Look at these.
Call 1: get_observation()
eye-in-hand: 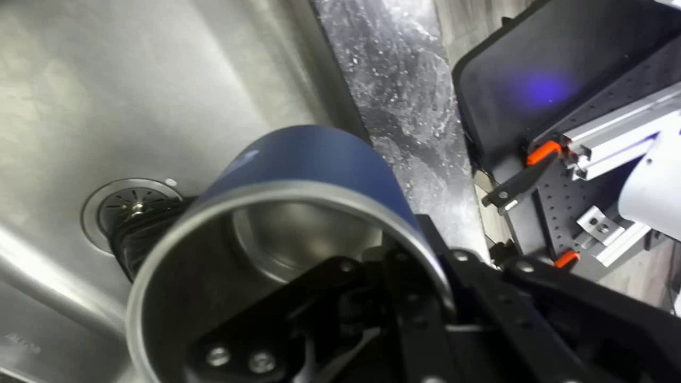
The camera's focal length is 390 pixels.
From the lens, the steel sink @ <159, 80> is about 380mm away.
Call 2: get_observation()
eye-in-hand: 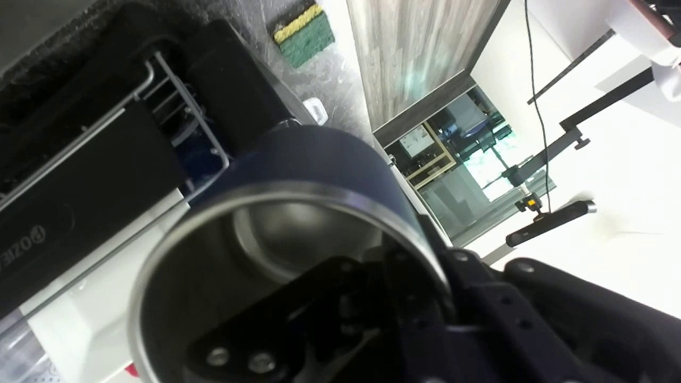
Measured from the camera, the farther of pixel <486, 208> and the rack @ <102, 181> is pixel <486, 208>.
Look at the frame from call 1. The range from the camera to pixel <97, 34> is 343mm.
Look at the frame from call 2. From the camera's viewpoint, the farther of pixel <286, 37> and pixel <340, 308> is pixel <286, 37>.
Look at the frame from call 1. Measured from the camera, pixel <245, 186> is 106mm away.
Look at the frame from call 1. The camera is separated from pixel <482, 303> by 97mm.
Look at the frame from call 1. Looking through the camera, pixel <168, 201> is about 455mm away.
